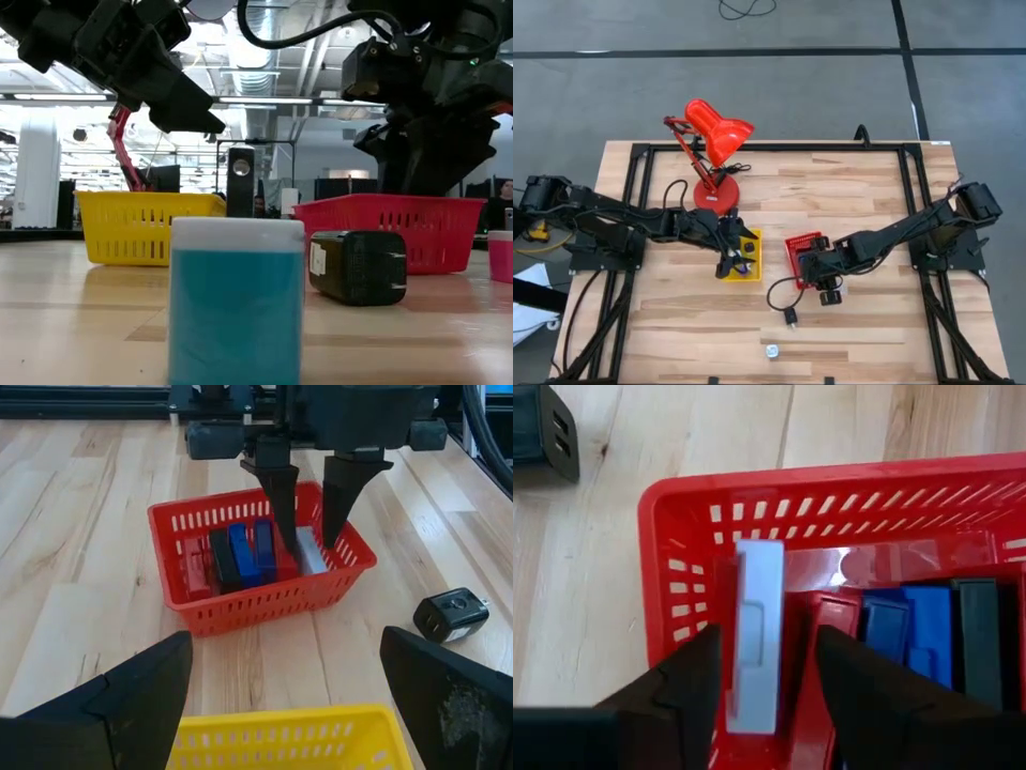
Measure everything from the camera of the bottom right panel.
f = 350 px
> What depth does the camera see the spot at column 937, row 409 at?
Around 16.1 cm.
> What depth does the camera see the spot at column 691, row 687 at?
Around 6.6 cm.
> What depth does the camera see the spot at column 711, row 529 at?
Around 11.0 cm.
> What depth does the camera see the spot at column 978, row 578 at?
Around 12.1 cm.
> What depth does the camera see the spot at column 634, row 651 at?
Around 13.9 cm.
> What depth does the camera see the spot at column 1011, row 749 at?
Around 4.2 cm.
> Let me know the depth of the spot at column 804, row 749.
That's 11.0 cm.
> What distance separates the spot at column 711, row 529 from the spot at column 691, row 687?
It comes to 5.8 cm.
